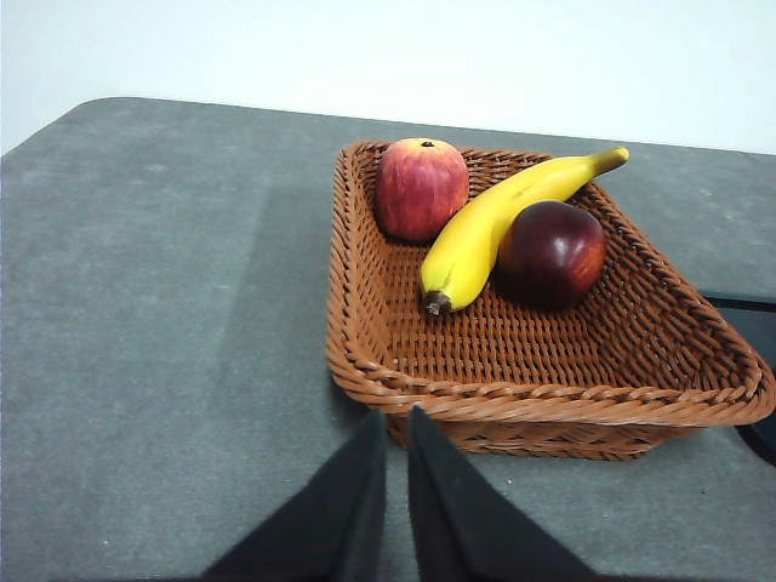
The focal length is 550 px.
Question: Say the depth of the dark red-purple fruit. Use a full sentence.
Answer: The camera is separated from the dark red-purple fruit by 32.8 cm.

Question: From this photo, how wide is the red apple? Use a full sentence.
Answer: From the image, the width of the red apple is estimated at 6.8 cm.

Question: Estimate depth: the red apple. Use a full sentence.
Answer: The red apple has a depth from the camera of 38.0 cm.

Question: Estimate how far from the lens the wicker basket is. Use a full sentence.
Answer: Seen from the camera, the wicker basket lies at a depth of 21.7 cm.

